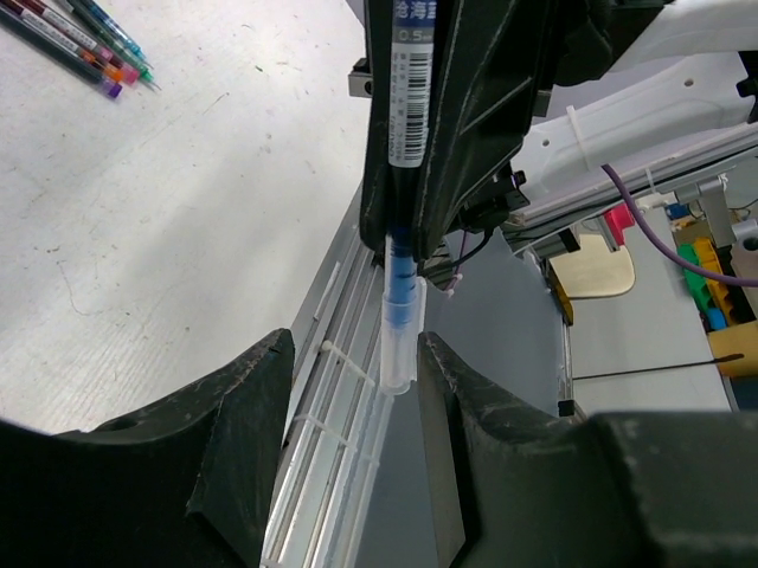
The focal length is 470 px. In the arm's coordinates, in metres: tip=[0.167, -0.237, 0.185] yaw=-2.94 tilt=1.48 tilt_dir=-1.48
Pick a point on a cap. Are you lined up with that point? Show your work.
Cap: at (399, 337)
Going straight down, the gripper lands at: (108, 426)
Gap right in the picture: about 0.014 m
Gap up in the picture: about 0.003 m
Picture right, in the arm's axes = (cos(yaw), sin(yaw)) = (cos(-2.94), sin(-2.94)) = (-0.980, -0.200)
Picture up, in the arm's axes = (-sin(yaw), cos(yaw)) = (0.200, -0.980)
Move = gap right * picture right + gap up * picture up = 0.014 * (-0.980, -0.200) + 0.003 * (0.200, -0.980) = (-0.013, -0.006) m
Target = tip + move = (0.167, -0.237) + (-0.013, -0.006) = (0.154, -0.243) m
Distance to move = sqrt((-0.013)^2 + (-0.006)^2) = 0.014 m
Lined up (within 0.02 m)? 0.014 < 0.02, so yes
